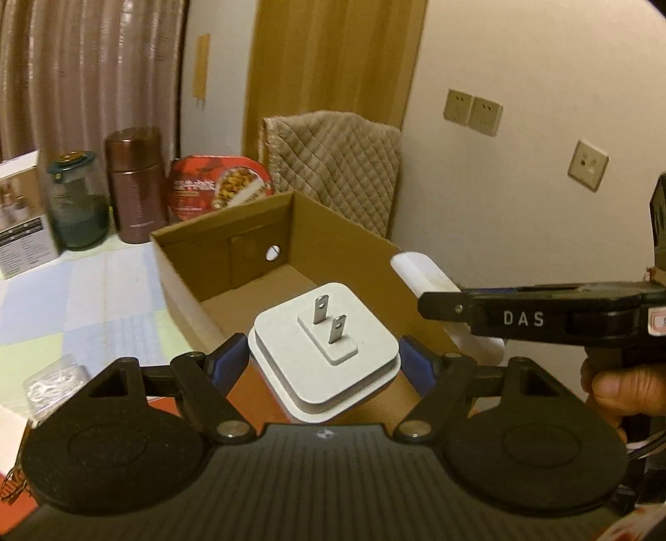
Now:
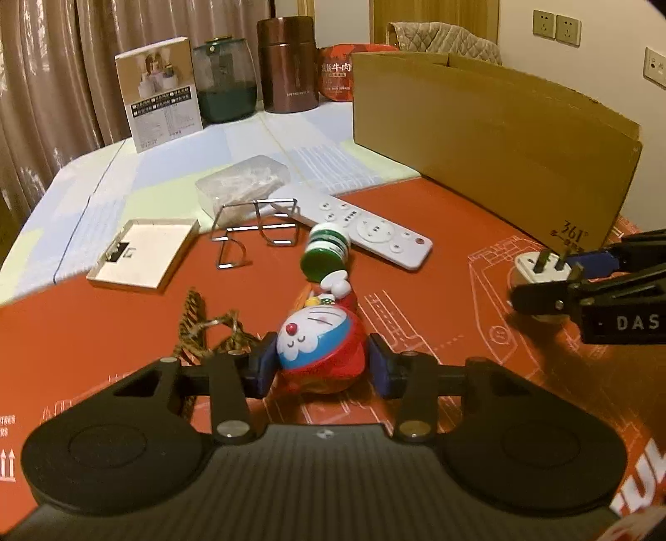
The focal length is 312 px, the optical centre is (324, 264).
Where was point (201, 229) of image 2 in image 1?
[32, 425]
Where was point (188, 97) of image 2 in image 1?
[41, 227]
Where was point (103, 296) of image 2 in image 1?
out of view
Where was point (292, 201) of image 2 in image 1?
hidden
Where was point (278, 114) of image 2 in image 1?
[125, 244]
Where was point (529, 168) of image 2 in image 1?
hidden
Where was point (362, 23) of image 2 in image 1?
[237, 114]
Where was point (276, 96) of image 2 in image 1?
[122, 224]
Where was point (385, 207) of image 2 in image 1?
hidden
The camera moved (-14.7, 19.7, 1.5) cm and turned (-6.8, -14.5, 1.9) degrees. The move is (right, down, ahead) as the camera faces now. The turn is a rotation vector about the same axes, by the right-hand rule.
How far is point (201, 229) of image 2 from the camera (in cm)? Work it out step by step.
Same point in image 1: (32, 425)
Lens distortion: too large to triangulate
Depth ≈ 27.4 cm
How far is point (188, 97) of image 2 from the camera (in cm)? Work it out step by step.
Same point in image 1: (41, 227)
Lens distortion: too large to triangulate
Depth ≈ 45.2 cm
